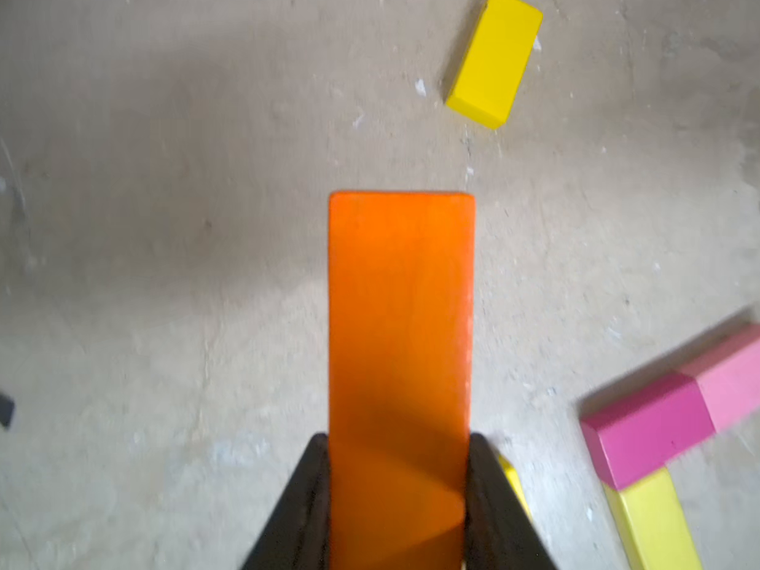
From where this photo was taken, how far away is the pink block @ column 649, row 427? About 19.9 centimeters
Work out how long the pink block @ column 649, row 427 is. About 6.3 centimeters
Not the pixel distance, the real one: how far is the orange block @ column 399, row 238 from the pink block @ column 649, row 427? About 19.2 centimeters
